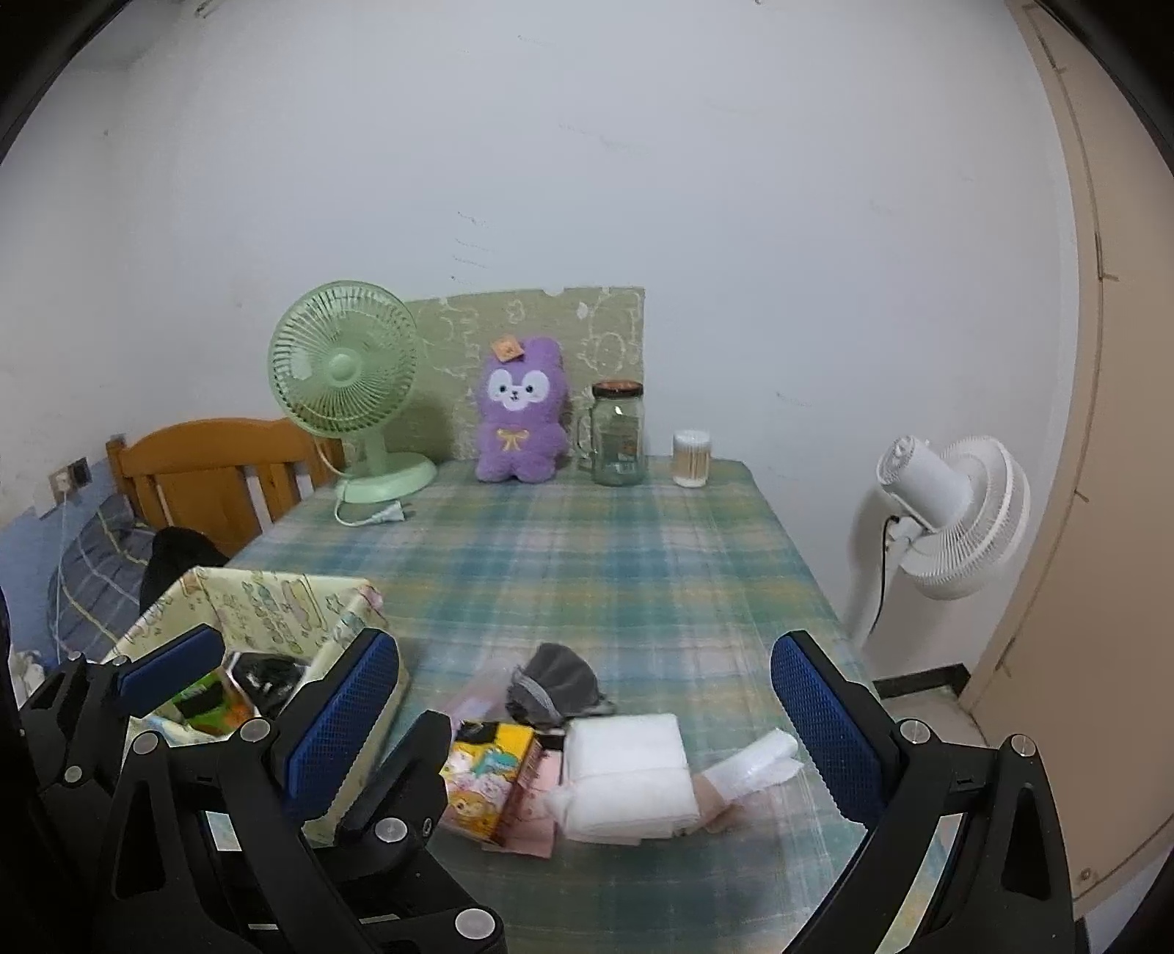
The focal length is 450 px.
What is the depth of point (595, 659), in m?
0.343
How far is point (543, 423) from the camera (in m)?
0.648
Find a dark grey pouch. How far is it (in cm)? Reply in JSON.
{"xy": [555, 679], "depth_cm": 27.7}
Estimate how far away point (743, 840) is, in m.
0.194
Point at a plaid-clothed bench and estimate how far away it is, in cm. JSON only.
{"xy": [588, 558], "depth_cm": 47.7}
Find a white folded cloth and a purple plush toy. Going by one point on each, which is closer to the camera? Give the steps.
White folded cloth: at (632, 778), depth ≈ 21.4 cm
Purple plush toy: at (519, 423), depth ≈ 63.6 cm
Comparison: 21.4 < 63.6
Closer to the camera: white folded cloth
